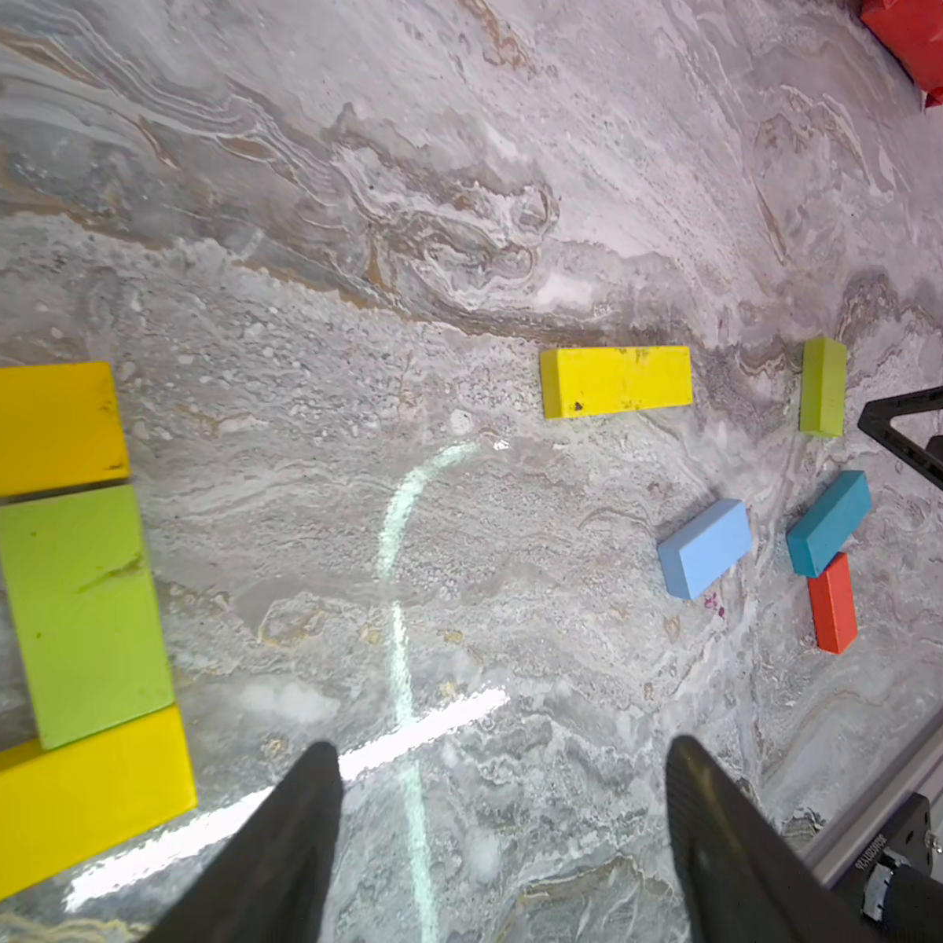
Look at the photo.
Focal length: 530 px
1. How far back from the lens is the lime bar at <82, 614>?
It's roughly 13.9cm from the lens.
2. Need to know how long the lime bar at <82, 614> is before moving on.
Around 6.0cm long.
